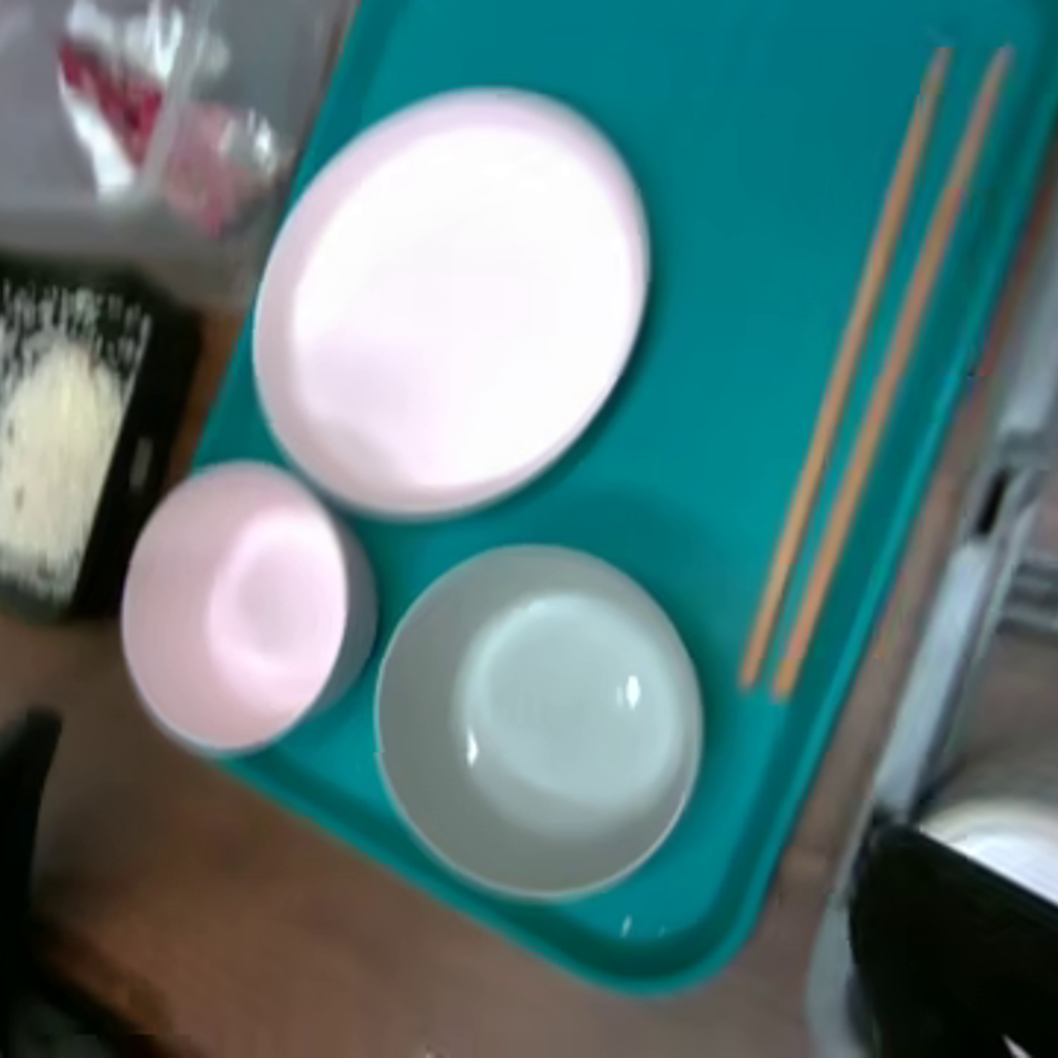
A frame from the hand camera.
(1) Quick check: width of the bowl @ x=536, y=686? Answer in centimetres. Reply in plain English.
Solution: 11.8 cm or so.
(2) What's the camera's distance to the bowl @ x=536, y=686? Answer in centimetres. Reply in plain English.
Solution: Close to 37.7 cm.
(3) Please tell me the depth of the pink dish @ x=456, y=274 as seen from the camera. Answer in centimetres. Reply in plain English.
Solution: Somewhere near 42.1 cm.
